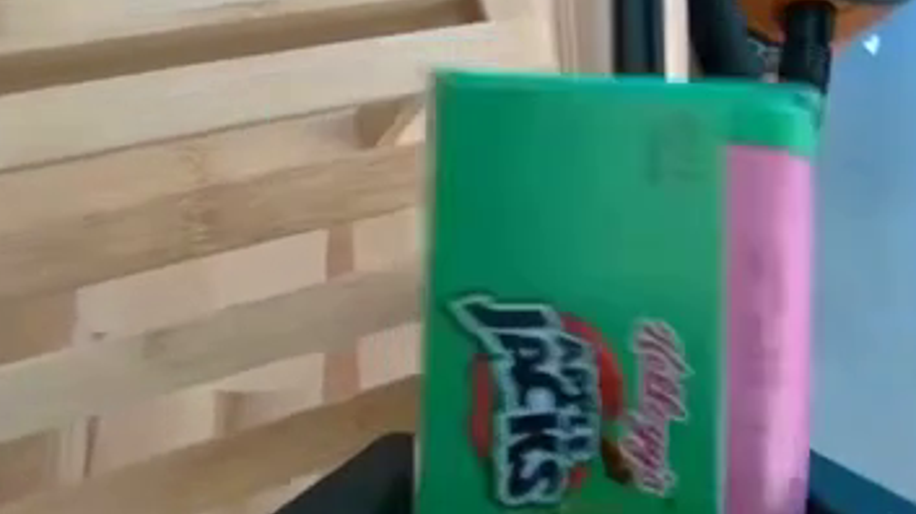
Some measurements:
Query: Up or down in the image to point at the green cereal box at <608, 416>?
Result: Up
Query: Find the depth of the green cereal box at <608, 416>. Measure in mm. No need to be exact.
Result: Around 80 mm
